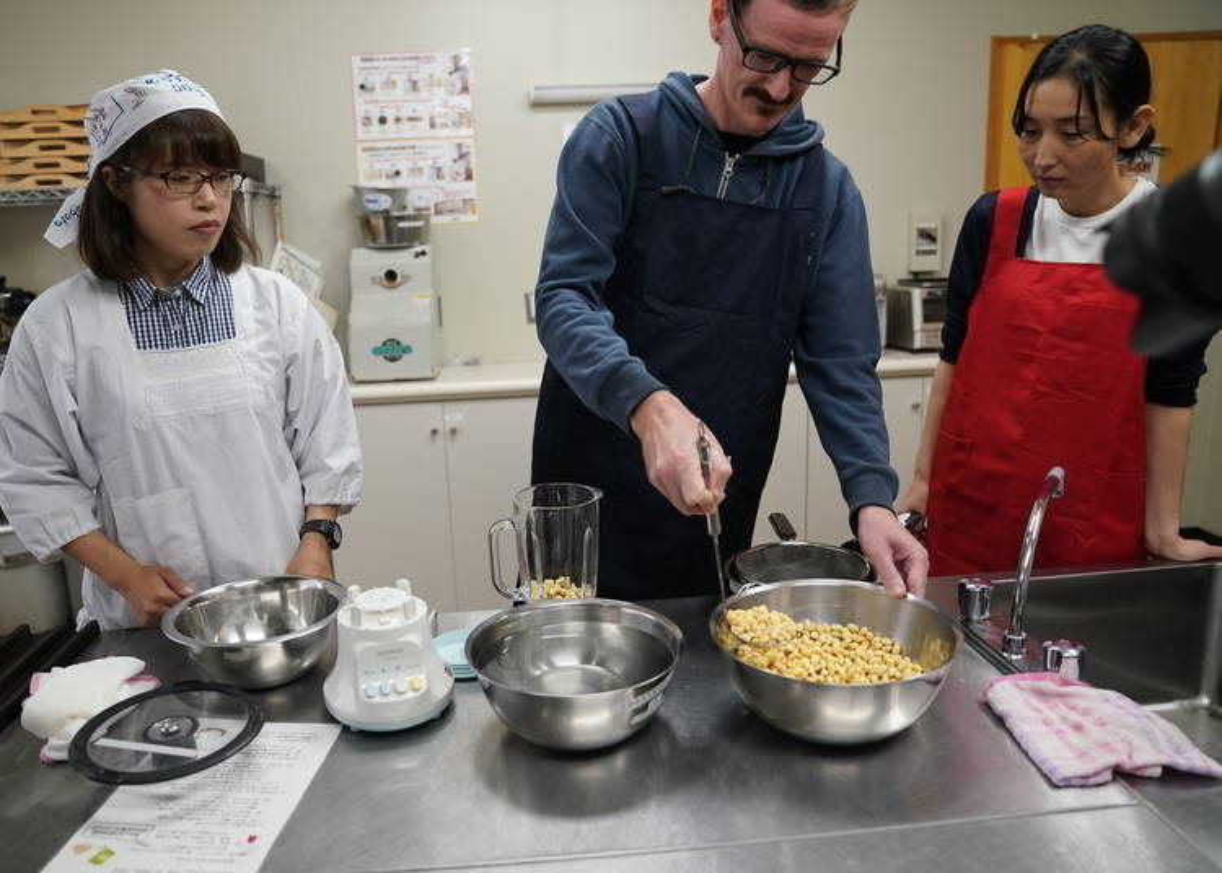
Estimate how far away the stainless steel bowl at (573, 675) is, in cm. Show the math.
Edge pixels: (464, 649), (683, 649)
Real size ≈ 27.6 cm
Apparent size = 683 − 464 = 219 px
Focal length ≈ 860 px
Distance = focal length × real size ÷ apparent size = 860 × 27.6 ÷ 219 = 108.4 cm
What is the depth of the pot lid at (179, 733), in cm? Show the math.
Edge pixels: (69, 762), (257, 700)
Real size ≈ 21.6 cm
Apparent size = √((257 − 69)² + (762 − 700)²) = 198 px
Distance = focal length × real size ÷ apparent size = 860 × 21.6 ÷ 198 = 93.8 cm
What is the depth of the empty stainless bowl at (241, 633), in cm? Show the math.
Edge pixels: (161, 625), (345, 598)
Real size ≈ 25.5 cm
Apparent size = √((345 − 161)² + (625 − 598)²) = 186 px
Distance = focal length × real size ÷ apparent size = 860 × 25.5 ÷ 186 = 117.9 cm
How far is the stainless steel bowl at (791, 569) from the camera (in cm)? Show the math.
Edge pixels: (728, 569), (865, 558)
Real size ≈ 21.1 cm
Apparent size = √((865 − 728)² + (569 − 558)²) = 137 px
Distance = focal length × real size ÷ apparent size = 860 × 21.1 ÷ 137 = 132.5 cm
